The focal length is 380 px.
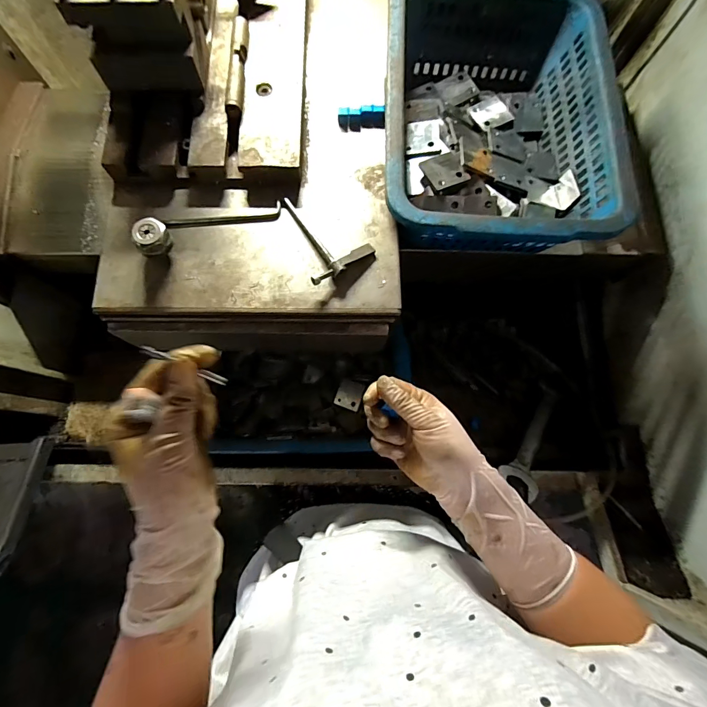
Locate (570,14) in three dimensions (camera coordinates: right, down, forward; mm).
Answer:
(261, -410, 474)

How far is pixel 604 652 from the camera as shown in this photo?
26.5 centimetres

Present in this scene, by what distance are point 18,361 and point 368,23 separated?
673 millimetres

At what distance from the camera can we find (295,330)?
374 mm

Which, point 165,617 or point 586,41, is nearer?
point 165,617

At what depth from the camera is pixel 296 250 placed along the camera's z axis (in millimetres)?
382

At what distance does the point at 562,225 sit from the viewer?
376 millimetres

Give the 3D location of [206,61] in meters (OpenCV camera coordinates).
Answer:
(-0.155, -0.303, 0.388)

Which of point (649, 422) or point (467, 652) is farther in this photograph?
point (649, 422)

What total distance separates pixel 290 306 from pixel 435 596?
26.9 centimetres

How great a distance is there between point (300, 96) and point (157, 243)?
0.708ft

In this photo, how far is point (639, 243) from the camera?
1.736 ft

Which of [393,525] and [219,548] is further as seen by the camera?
[393,525]

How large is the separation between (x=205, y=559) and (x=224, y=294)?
23.2 cm

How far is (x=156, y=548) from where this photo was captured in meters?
0.218

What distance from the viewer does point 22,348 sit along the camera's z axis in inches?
22.46

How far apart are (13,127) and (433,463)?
2.436 feet

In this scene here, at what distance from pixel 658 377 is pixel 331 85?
58.7 centimetres

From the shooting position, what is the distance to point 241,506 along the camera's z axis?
128.4 cm

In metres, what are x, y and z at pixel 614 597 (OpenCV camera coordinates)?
(0.210, 0.198, 0.313)

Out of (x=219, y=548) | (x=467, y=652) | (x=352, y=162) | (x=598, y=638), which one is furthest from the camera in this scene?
(x=352, y=162)

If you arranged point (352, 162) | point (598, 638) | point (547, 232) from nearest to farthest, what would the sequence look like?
1. point (598, 638)
2. point (547, 232)
3. point (352, 162)

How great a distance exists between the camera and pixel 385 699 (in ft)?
0.626
